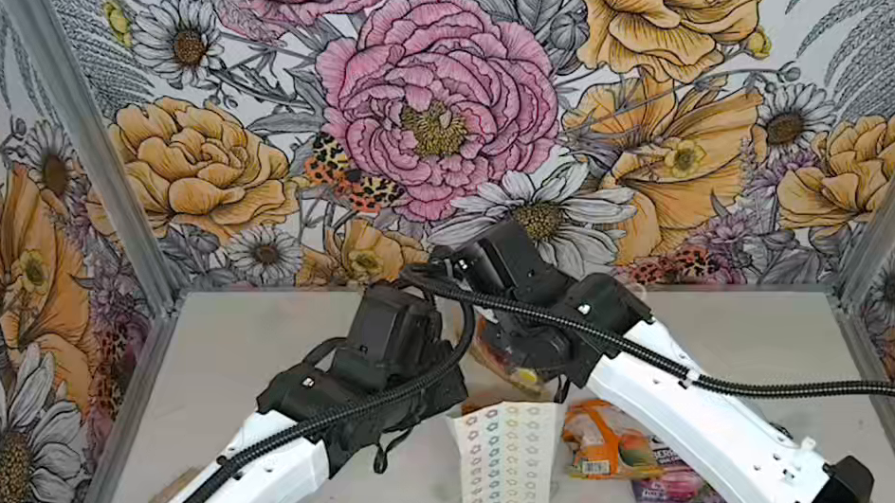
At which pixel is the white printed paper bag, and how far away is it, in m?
(505, 449), 0.814 m
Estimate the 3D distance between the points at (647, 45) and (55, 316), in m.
0.86
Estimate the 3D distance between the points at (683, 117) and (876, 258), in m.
0.44
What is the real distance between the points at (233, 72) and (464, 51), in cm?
31.2
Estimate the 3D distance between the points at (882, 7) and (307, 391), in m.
0.88
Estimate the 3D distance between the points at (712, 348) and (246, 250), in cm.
79.1
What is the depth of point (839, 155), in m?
1.08
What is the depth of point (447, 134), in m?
1.05
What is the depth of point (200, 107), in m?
1.01
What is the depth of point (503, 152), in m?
1.07
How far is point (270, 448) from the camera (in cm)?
51.5
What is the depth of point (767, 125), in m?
1.04
